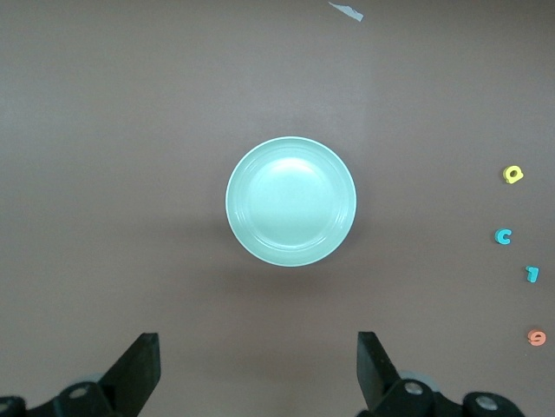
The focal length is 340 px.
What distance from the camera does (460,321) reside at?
56.1 cm

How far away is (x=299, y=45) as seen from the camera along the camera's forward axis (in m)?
0.50

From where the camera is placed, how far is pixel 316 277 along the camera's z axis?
55.1 centimetres

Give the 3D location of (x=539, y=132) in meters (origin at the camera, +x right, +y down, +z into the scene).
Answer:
(0.402, -0.123, 0.515)

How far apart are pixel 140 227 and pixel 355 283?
0.36 m

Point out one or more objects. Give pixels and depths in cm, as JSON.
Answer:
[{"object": "green plate", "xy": [291, 201], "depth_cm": 52.9}]

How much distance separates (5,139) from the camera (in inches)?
20.53

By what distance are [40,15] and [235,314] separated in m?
0.54

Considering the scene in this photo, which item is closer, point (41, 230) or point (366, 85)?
point (366, 85)

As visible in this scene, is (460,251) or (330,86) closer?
(330,86)

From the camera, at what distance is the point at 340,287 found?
553mm

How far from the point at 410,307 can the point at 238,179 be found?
35.3 centimetres

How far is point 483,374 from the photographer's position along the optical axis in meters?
0.57

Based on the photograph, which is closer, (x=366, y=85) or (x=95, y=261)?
(x=366, y=85)

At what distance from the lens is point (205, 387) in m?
0.58

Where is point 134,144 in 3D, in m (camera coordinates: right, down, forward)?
(-0.226, -0.105, 0.521)

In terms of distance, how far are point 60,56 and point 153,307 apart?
416mm

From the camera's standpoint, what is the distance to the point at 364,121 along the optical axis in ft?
1.69
